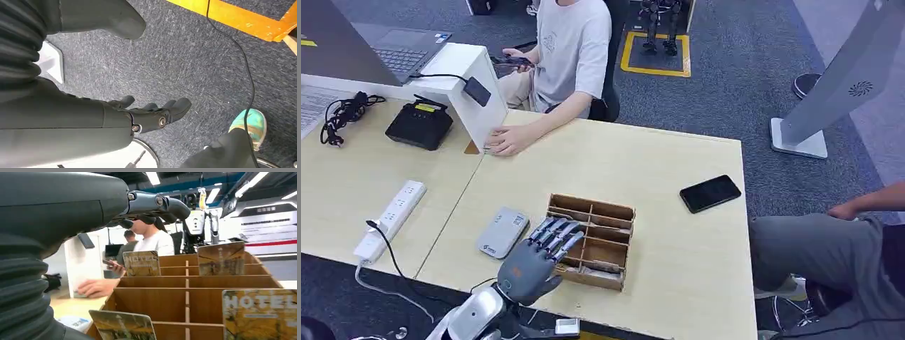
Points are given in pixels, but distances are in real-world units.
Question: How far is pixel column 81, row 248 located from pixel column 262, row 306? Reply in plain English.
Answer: That's roughly 57.2 cm.

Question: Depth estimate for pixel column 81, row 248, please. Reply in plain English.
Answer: The camera is 56.1 cm from pixel column 81, row 248.

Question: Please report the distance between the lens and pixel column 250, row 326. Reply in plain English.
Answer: 11.5 cm, roughly.

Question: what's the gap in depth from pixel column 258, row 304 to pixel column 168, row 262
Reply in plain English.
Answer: 12.6 cm.

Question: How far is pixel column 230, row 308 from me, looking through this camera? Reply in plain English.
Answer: Approximately 11.7 cm.

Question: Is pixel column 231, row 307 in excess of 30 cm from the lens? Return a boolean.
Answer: false

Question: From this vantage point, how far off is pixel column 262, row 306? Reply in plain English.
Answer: Its depth is about 11.1 cm.

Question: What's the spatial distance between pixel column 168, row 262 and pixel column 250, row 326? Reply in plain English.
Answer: Close to 13.9 cm.

